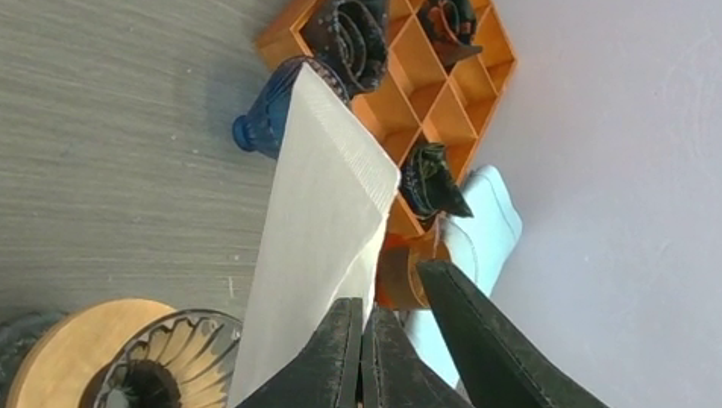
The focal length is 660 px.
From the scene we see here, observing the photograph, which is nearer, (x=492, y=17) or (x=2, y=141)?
(x=2, y=141)

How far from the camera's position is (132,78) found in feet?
1.583

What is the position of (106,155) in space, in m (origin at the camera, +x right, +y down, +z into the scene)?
(-0.177, -0.033, 0.459)

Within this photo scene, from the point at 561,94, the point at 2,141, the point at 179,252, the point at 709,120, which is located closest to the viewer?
the point at 2,141

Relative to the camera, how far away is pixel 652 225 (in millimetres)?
747

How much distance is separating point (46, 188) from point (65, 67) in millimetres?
84

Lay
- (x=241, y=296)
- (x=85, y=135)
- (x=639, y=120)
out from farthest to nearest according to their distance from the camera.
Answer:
(x=639, y=120)
(x=241, y=296)
(x=85, y=135)

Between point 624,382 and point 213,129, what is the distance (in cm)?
54.3

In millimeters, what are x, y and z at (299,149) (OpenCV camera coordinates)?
(-18, -16, 195)

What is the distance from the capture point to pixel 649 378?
72.7 cm

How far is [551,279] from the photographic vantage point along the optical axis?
814mm

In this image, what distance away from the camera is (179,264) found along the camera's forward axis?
0.495 m

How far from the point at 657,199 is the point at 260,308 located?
2.163 ft

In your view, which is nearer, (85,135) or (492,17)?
(85,135)

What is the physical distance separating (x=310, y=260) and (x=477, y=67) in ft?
2.194

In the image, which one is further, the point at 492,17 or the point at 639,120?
the point at 492,17

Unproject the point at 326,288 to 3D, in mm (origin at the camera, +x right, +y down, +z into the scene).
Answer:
(-9, 22, 170)

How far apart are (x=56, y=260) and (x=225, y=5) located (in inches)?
10.13

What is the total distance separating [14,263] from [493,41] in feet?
2.122

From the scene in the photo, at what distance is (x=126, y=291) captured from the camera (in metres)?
0.458

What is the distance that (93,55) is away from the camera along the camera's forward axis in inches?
18.15

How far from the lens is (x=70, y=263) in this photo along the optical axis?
431mm

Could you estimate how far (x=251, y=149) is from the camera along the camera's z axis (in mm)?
557
